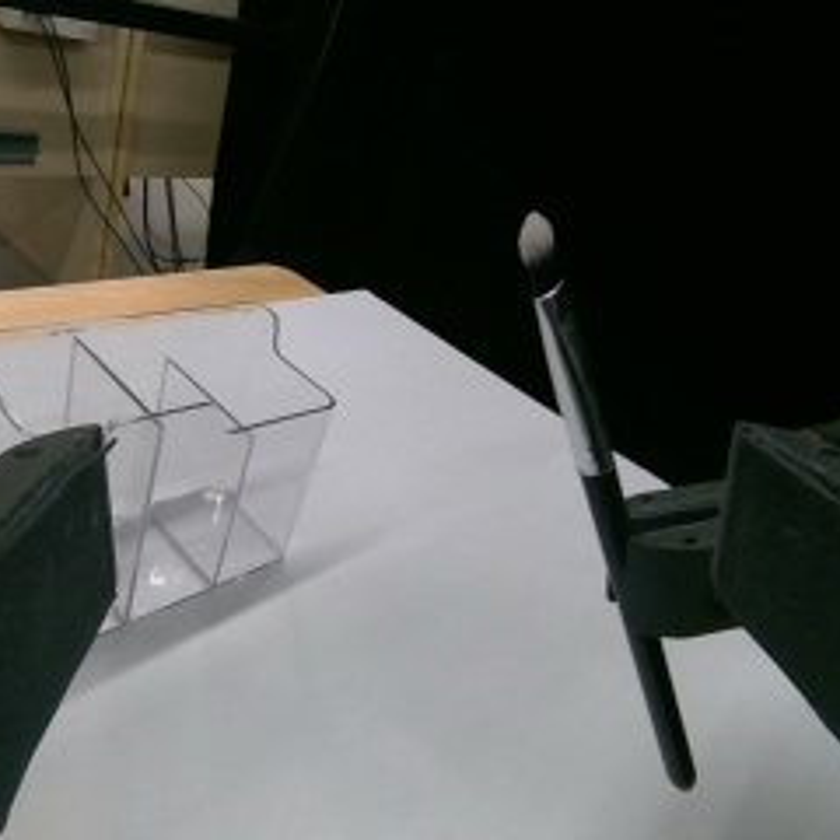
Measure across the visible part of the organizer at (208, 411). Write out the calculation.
Physical size ≈ 11.0 cm
Edges: (132, 319), (164, 604)
Size in pixels = √((164 - 132)² + (604 - 319)²) = 287 px
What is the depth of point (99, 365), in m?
0.258
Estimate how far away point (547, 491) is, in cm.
45.6
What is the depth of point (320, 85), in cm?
137.7
